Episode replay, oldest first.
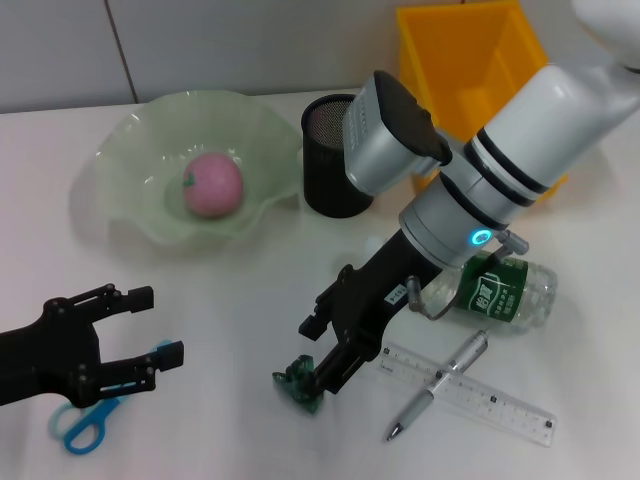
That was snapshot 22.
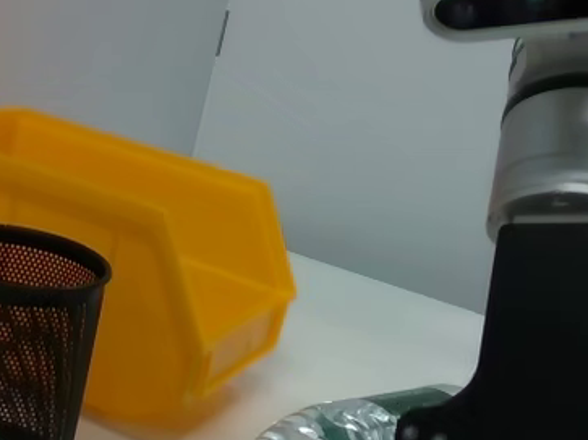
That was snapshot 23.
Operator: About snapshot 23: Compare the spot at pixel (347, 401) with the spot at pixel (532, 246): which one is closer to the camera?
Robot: It looks like the spot at pixel (532, 246) is nearer.
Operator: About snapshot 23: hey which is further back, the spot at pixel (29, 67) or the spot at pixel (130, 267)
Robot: Farther: the spot at pixel (29, 67)
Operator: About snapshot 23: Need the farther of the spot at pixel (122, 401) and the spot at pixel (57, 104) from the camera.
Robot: The spot at pixel (57, 104) is deeper.
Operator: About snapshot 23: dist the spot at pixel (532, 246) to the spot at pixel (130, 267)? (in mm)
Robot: Around 227 mm.
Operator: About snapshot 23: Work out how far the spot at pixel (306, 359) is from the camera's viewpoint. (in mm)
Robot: Roughly 664 mm from the viewpoint.
